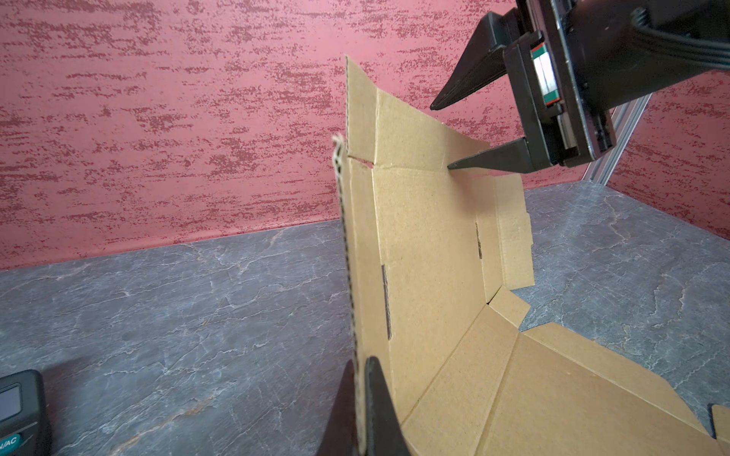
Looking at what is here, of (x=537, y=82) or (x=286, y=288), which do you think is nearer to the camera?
(x=537, y=82)

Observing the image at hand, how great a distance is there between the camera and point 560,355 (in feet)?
0.785

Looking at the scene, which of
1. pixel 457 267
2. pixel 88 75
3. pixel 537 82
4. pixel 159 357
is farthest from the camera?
pixel 88 75

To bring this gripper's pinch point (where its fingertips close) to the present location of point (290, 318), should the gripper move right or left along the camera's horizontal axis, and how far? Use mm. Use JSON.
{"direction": "left", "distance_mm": 81}

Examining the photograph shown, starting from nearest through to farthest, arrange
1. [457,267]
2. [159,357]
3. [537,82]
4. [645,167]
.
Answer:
[537,82]
[457,267]
[159,357]
[645,167]

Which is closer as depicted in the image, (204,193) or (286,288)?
(286,288)

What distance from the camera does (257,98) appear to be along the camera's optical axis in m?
0.359

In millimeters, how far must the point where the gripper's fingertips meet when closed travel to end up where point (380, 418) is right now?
29

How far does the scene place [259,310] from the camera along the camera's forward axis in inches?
12.02

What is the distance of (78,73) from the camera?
30.1 centimetres

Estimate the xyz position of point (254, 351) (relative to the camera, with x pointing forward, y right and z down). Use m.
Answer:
(0.264, -0.111, 0.120)

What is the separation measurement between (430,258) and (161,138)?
396 mm

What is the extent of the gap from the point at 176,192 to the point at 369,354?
1.410 ft

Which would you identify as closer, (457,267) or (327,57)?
(457,267)

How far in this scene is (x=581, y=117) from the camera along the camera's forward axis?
136mm

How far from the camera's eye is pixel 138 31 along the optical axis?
29.5 cm

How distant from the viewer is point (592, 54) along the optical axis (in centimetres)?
12.7

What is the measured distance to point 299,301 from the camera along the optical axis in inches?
12.38

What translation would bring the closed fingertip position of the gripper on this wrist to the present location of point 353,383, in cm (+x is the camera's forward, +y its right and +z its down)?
(-1.5, -0.2, -0.6)

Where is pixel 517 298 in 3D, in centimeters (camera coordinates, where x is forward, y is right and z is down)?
(28.9, 17.4, 7.6)

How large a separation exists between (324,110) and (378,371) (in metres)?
0.372

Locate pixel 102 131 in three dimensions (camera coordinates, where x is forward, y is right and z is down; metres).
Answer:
(0.335, -0.339, -0.116)

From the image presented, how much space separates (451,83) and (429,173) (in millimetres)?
77

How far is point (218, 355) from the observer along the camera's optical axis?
0.261 m

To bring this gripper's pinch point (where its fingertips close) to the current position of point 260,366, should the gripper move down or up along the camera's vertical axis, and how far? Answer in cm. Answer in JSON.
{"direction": "down", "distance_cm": 7.8}

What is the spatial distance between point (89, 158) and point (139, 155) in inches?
2.29

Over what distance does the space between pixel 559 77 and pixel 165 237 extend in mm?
533
